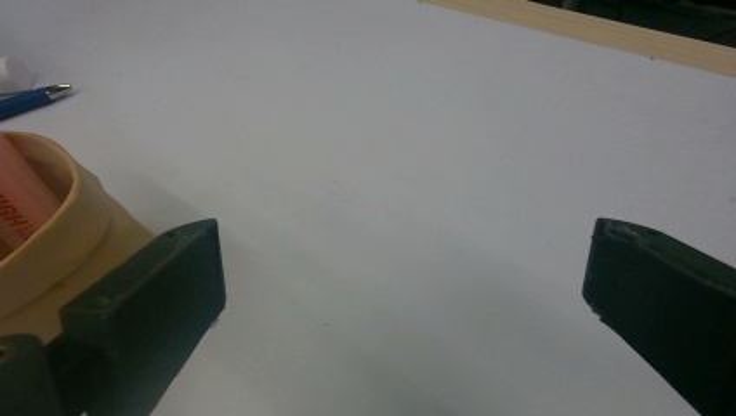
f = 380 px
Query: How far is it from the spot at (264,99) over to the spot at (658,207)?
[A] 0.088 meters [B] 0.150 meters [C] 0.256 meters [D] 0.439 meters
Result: C
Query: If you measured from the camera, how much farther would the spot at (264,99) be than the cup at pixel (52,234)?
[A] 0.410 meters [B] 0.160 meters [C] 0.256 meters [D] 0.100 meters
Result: B
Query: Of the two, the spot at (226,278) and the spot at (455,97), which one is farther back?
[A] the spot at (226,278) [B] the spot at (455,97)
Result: B
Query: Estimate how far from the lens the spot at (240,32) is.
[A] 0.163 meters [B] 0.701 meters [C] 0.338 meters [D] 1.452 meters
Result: C
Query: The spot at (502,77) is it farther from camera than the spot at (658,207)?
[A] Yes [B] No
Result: A
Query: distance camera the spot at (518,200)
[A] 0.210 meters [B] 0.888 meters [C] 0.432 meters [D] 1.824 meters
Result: A
